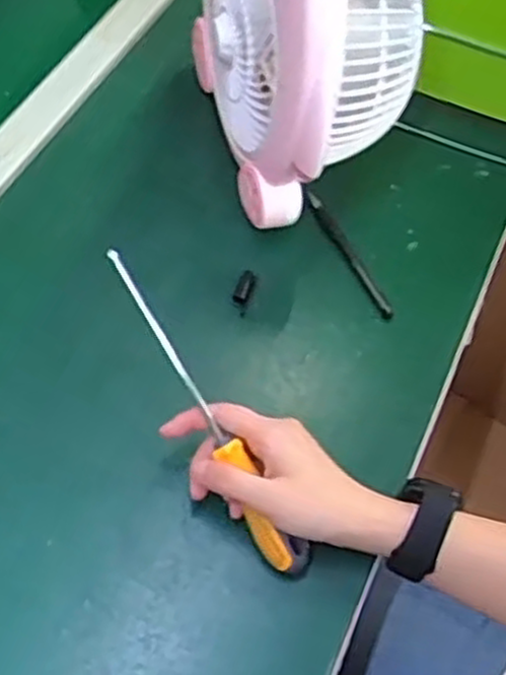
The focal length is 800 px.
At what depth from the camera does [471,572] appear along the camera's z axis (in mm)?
505

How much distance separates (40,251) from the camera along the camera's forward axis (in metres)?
0.634

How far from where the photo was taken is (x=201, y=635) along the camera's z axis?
1.677 feet

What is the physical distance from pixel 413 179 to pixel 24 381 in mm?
370

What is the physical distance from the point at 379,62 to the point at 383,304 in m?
0.185

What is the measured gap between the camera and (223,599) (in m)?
0.522

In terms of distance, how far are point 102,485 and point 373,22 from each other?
0.369 metres

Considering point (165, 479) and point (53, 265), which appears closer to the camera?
point (165, 479)

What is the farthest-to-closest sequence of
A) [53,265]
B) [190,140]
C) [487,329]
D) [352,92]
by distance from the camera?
[487,329] > [190,140] > [53,265] > [352,92]

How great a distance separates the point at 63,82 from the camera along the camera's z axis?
2.609ft

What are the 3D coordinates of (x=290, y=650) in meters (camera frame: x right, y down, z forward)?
(0.024, 0.199, 0.513)

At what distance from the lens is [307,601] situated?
1.727ft

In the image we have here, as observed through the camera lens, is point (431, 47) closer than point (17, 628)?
No

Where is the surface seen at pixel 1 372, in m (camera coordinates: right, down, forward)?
(-0.185, 0.025, 0.593)

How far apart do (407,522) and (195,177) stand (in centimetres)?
34.8

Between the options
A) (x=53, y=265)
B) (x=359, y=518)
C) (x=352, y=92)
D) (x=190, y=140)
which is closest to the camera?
(x=359, y=518)

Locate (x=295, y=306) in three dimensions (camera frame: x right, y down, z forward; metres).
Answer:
(0.034, -0.025, 0.631)

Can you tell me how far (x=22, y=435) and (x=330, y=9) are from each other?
1.182 feet

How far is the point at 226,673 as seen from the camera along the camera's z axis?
19.82 inches

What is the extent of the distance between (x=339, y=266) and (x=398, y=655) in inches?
12.74

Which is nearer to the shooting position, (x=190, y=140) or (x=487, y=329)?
(x=190, y=140)

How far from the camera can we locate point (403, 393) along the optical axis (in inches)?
24.40

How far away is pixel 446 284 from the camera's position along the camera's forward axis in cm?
65.3
